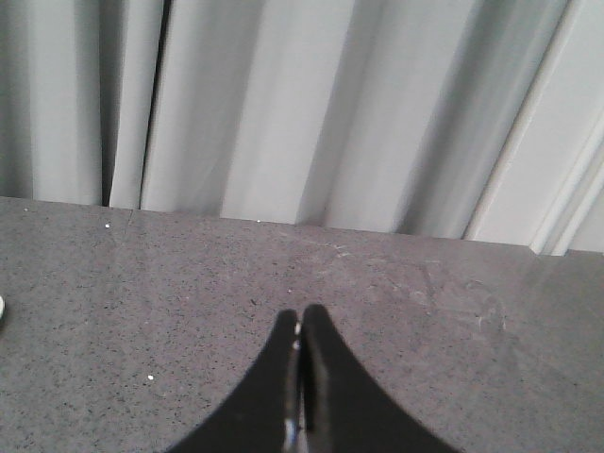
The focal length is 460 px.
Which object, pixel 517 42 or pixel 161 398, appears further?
pixel 517 42

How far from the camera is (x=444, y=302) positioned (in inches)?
25.18

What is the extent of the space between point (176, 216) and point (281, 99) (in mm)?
230

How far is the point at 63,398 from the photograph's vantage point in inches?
15.97

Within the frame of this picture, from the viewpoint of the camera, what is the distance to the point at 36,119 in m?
0.614

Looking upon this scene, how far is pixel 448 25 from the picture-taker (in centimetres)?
63.9

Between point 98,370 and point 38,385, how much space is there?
0.049 m

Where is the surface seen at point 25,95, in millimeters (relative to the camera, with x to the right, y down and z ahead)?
(-354, -155, 605)

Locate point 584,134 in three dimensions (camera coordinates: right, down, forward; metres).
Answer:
(0.443, -0.126, 0.727)

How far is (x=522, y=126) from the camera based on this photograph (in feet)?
2.367

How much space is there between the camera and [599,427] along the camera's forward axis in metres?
0.501

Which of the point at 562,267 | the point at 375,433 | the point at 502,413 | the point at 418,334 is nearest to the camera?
the point at 375,433

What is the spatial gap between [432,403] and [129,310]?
1.104 feet

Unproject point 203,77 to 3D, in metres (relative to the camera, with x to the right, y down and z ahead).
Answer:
(-0.126, -0.182, 0.616)

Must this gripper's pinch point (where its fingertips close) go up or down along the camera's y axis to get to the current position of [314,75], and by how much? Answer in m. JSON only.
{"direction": "up", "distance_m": 0.223}

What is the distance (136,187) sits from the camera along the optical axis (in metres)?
0.670

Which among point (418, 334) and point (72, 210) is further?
point (72, 210)

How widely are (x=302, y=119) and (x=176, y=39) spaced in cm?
19.6

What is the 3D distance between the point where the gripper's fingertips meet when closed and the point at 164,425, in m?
0.345

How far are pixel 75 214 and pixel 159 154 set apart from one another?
0.140m

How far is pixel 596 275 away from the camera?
31.33 inches

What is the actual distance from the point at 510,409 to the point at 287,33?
1.708ft

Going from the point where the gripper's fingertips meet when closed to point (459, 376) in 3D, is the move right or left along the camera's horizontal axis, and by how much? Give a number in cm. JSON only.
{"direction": "right", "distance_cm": 17.7}

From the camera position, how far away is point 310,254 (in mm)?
675

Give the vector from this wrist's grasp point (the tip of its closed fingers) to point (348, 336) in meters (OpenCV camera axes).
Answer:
(0.055, 0.109, 0.428)

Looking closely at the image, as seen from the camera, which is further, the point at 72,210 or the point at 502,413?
the point at 72,210

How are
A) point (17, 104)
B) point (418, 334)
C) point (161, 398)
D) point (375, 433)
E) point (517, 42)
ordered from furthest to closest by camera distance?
1. point (517, 42)
2. point (17, 104)
3. point (418, 334)
4. point (161, 398)
5. point (375, 433)
